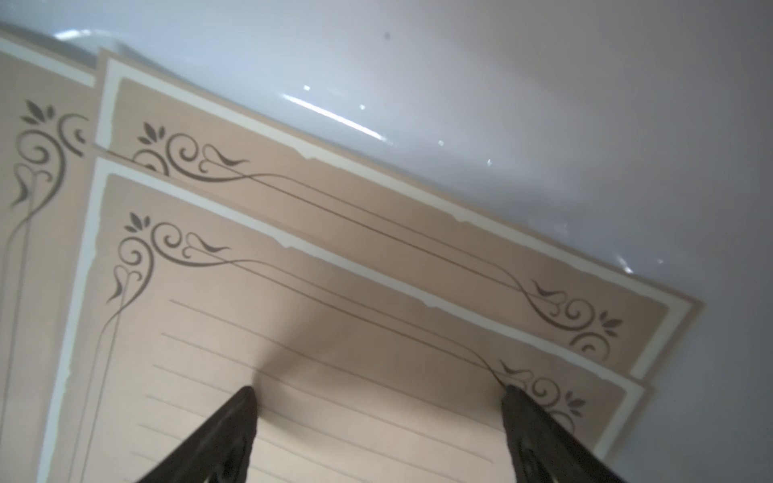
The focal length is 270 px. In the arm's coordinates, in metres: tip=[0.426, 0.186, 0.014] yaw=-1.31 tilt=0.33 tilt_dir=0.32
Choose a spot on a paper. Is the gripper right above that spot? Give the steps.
Paper: at (215, 304)
Where the gripper would land: (379, 398)
Gap right in the picture ~ -0.054 m
Gap up in the picture ~ 0.032 m
Picture right, in the arm's axes = (cos(yaw), sin(yaw)) = (cos(-1.31), sin(-1.31)) = (0.258, -0.966)
Picture up, in the arm's axes = (-sin(yaw), cos(yaw)) = (0.966, 0.258)
Move = gap right * picture right + gap up * picture up = -0.054 * (0.258, -0.966) + 0.032 * (0.966, 0.258) = (0.017, 0.060) m
Target = tip + move = (0.426, 0.186) + (0.017, 0.060) = (0.443, 0.246) m
Distance to move = sqrt(0.017**2 + 0.060**2) = 0.062 m
Lined up (within 0.02 m)? 0.062 >= 0.02, so no
